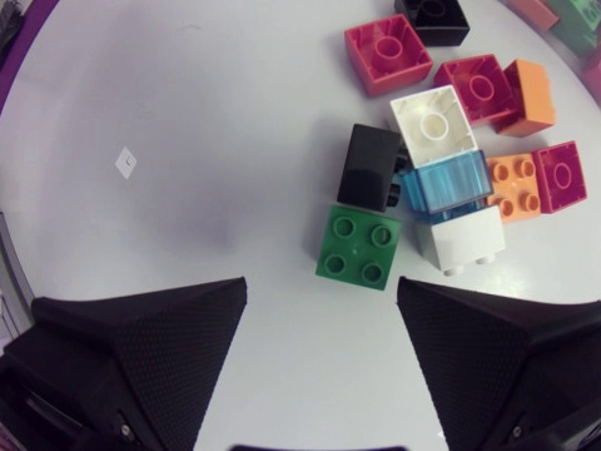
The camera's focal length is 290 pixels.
Input: How far into the scene is the green brick near (359, 246), counting from the camera?
a) 5.5 centimetres
b) 8.1 centimetres
c) 12.0 centimetres
Output: c
Input: How far into the scene is the white brick near (462, 238), counting from the camera?
a) 6.0 centimetres
b) 10.4 centimetres
Output: b
Input: How far into the scene is the black brick near (372, 168), counting from the camera?
a) 10.7 centimetres
b) 22.9 centimetres
Output: a
Input: Length of the black brick near (372, 168) (longest side)?
a) 3.1 centimetres
b) 6.4 centimetres
Output: a
Input: How wide does the black brick near (372, 168) measure?
a) 4.0 centimetres
b) 1.9 centimetres
Output: b
